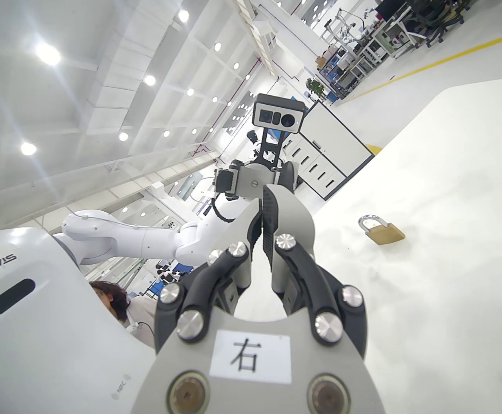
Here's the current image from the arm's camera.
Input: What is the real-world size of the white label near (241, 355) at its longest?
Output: Roughly 2.1 cm
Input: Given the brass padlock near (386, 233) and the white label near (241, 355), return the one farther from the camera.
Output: The brass padlock
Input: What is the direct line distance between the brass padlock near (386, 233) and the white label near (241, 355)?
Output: Roughly 30.9 cm
